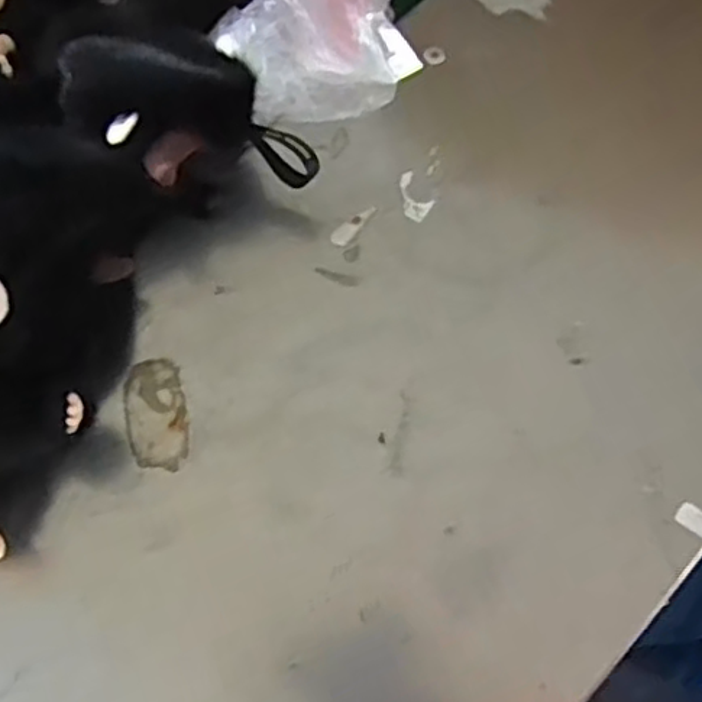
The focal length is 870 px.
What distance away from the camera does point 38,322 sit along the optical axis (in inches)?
11.92

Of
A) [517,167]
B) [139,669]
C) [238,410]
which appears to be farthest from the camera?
[517,167]

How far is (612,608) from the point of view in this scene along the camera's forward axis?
0.31m

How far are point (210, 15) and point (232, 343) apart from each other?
0.16 m

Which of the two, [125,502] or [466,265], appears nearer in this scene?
[125,502]

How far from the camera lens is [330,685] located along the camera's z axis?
29.6 cm

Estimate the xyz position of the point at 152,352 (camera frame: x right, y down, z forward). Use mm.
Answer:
(-77, 1, 337)

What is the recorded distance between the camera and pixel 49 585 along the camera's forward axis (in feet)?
1.00

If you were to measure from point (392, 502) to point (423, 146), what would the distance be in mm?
153

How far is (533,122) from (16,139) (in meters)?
0.21

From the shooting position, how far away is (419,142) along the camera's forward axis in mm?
373

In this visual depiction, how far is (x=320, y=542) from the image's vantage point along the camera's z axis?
312 mm

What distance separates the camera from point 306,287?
1.138ft

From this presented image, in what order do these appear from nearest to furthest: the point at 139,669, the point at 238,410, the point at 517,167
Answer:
the point at 139,669, the point at 238,410, the point at 517,167

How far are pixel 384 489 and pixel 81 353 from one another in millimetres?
121

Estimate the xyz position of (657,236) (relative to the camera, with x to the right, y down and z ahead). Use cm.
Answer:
(12.5, -4.7, 35.5)

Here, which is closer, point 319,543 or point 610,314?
point 319,543

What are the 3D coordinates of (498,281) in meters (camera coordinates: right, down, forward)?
(0.059, -0.028, 0.349)

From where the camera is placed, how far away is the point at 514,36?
0.39m

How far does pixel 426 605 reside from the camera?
309mm

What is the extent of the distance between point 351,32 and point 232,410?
0.532 feet

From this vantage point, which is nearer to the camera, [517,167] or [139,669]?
[139,669]
